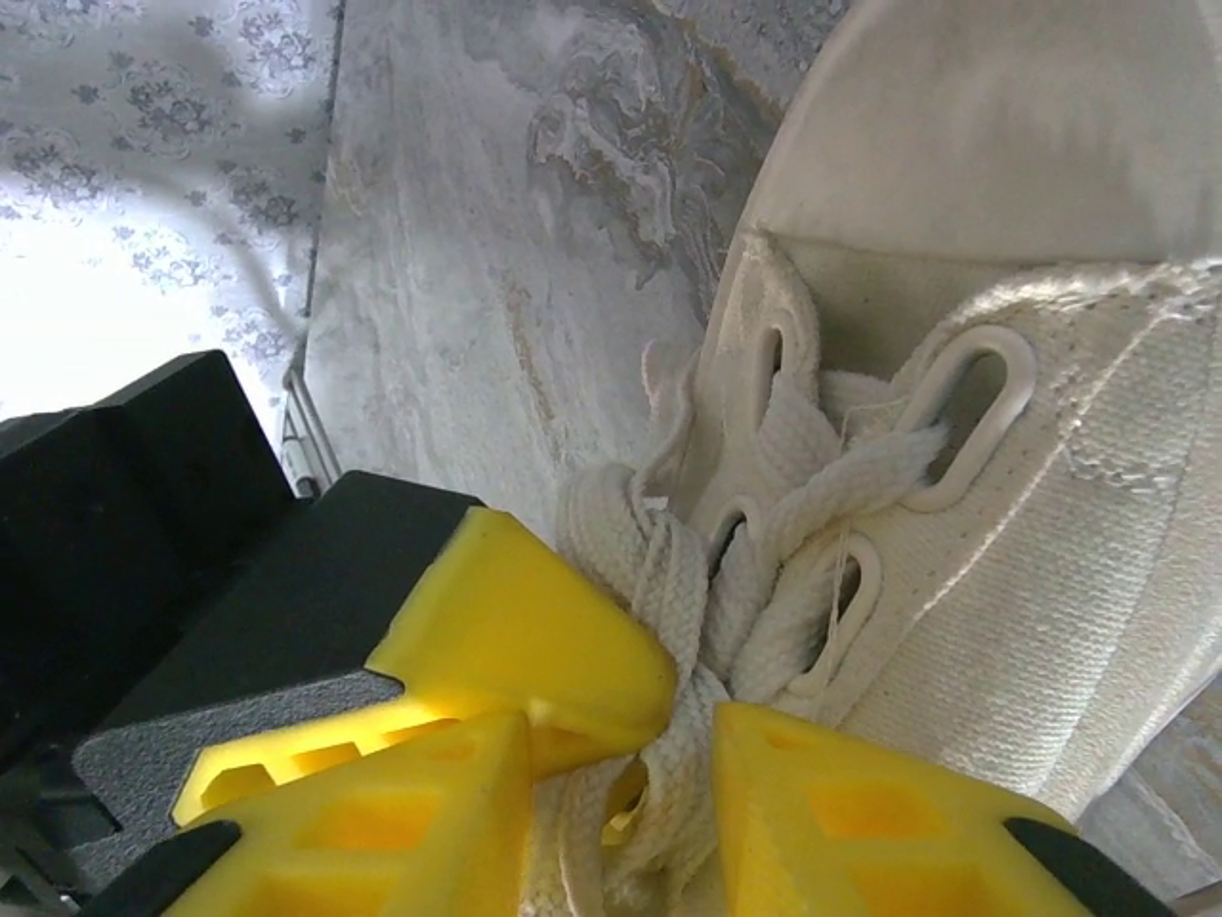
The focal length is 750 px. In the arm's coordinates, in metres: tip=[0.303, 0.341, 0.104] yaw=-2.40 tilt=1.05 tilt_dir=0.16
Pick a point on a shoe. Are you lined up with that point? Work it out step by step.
Shoe: at (936, 467)
Spot straight below the gripper: (745, 711)
Gap right in the picture ≈ 0.025 m
Gap up in the picture ≈ 0.033 m
Picture right, in the arm's axes = (cos(yaw), sin(yaw)) = (cos(-2.40), sin(-2.40)) = (-0.737, -0.675)
Picture up, in the arm's axes = (-sin(yaw), cos(yaw)) = (0.675, -0.737)
Move = gap right × picture right + gap up × picture up = 0.025 × (-0.737, -0.675) + 0.033 × (0.675, -0.737) = (0.004, -0.041) m
Target = tip + move = (0.303, 0.341) + (0.004, -0.041) = (0.307, 0.300) m
Length of the move = √(0.004² + (-0.041)²) = 0.041 m
Lined up (within 0.02 m)? 0.041 ≥ 0.02, so no
